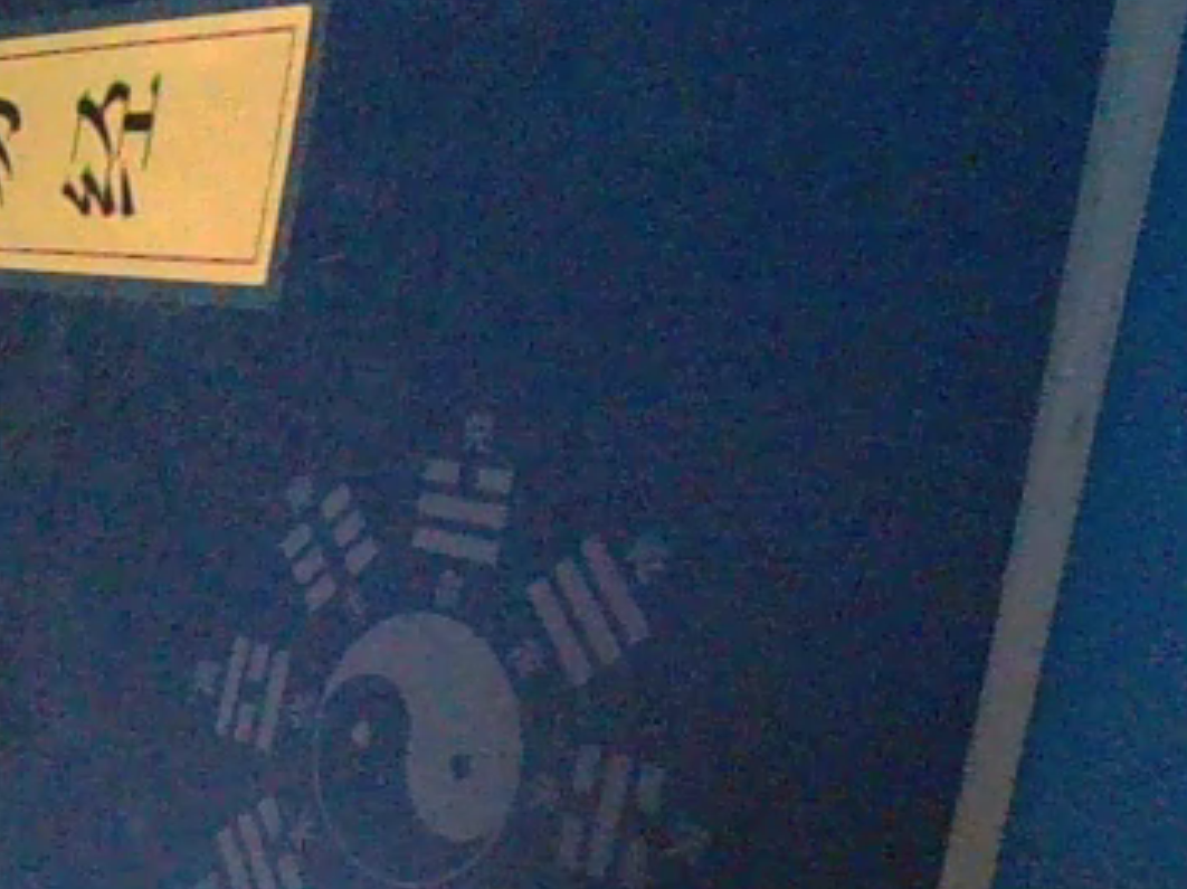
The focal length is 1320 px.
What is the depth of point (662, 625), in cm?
10.2
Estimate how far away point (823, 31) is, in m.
0.100
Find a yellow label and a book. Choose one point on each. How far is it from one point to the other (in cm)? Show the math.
Yellow label: pixel (105, 152), depth ~ 15.5 cm
Book: pixel (447, 350), depth ~ 11.9 cm
Difference across the image ~ 5.1 cm
Depth difference = 15.5 - 11.9 = 3.6 cm
Total distance = sqrt(difference across the image**2 + depth difference**2) = sqrt(5.1**2 + 3.6**2) = 6.2 cm
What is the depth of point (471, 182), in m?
0.119
